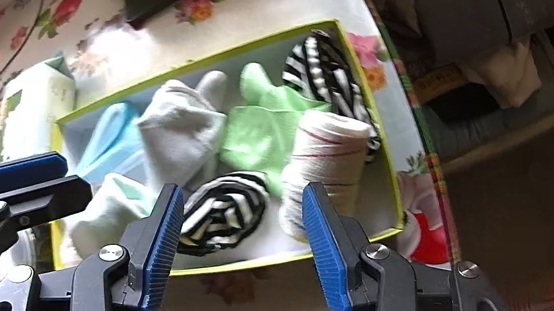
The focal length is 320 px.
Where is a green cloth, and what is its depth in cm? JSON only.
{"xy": [259, 139], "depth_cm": 22.5}
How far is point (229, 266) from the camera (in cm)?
18.7
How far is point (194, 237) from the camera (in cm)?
19.8
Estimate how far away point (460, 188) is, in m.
0.470
